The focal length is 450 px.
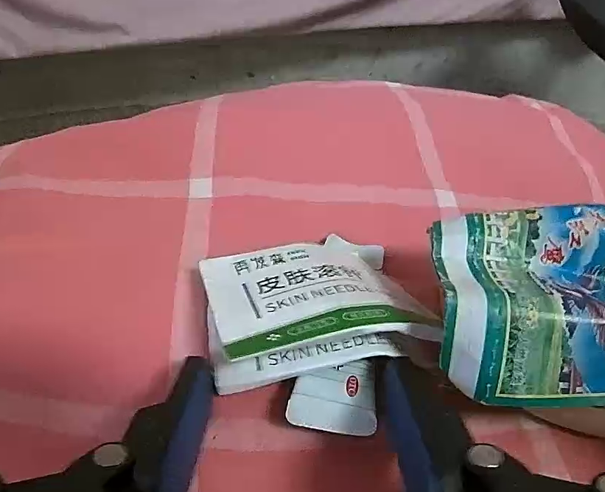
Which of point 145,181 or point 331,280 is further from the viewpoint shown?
point 145,181

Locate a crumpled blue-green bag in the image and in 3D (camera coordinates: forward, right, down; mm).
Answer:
[535,303], at (102, 58, 14)

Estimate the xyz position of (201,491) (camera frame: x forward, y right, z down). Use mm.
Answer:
(97, -24, 60)

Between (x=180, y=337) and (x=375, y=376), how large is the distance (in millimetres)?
57

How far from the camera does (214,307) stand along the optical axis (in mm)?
126

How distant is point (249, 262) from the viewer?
0.140m

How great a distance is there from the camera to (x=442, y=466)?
74mm

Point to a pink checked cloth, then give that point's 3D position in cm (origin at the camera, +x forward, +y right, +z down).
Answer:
(85,274), at (13.8, -7.2, 0.9)

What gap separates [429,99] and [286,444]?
203 mm

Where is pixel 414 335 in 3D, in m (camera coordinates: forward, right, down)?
(0.120, 0.031, 0.025)

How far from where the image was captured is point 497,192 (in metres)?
0.199

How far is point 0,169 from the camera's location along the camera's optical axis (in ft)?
0.563

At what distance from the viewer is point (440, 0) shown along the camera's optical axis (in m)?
0.845

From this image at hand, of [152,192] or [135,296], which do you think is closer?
[135,296]

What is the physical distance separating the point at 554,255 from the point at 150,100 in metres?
1.054

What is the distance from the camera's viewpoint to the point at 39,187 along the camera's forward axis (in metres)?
0.166

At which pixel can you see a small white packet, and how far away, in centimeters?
[337,406], 11.3 centimeters

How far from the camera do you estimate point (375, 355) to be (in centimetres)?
11.9

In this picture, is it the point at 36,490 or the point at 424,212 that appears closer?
the point at 36,490

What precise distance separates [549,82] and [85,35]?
3.845 ft
